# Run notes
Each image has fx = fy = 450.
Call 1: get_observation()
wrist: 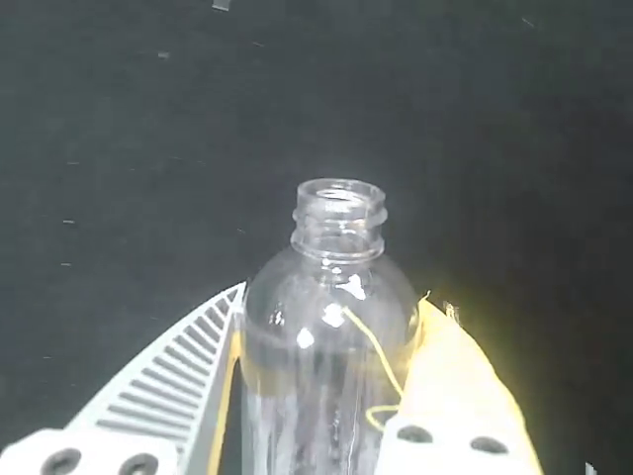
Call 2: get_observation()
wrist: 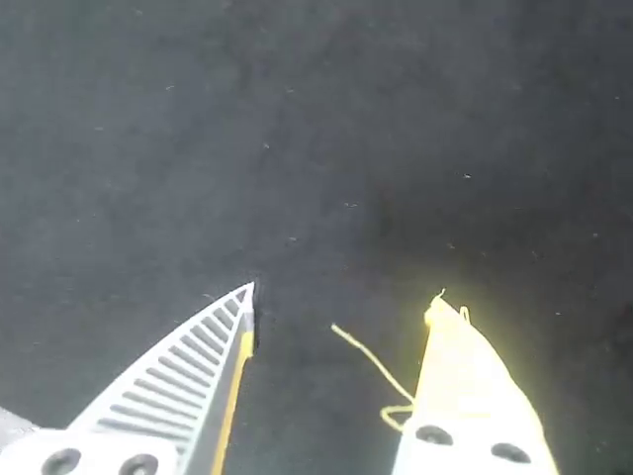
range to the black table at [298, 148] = 7 inches
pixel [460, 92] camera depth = 7 inches
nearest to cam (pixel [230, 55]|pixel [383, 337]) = Pixel [230, 55]
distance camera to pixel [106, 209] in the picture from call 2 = 8 inches
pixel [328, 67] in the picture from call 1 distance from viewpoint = 9 inches
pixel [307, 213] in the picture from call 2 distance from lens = 8 inches
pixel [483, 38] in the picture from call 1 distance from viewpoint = 8 inches
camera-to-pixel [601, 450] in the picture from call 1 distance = 9 inches
